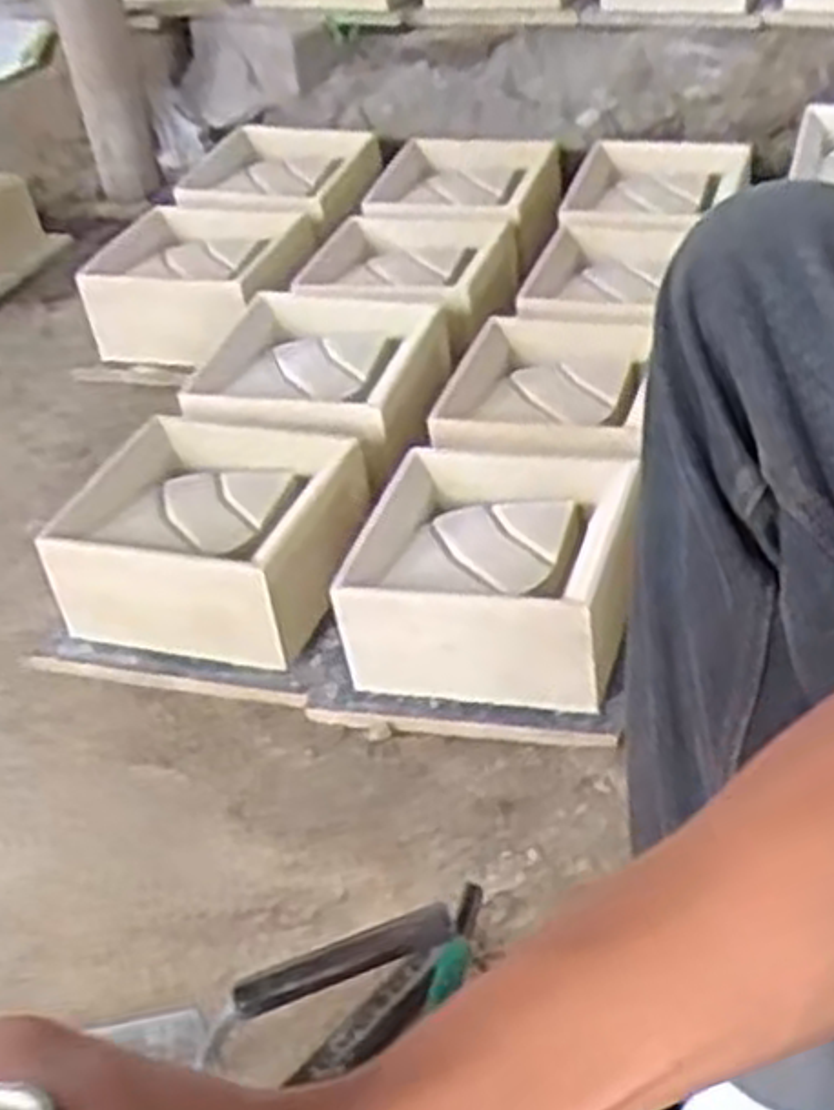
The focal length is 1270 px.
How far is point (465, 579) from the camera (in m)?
0.976
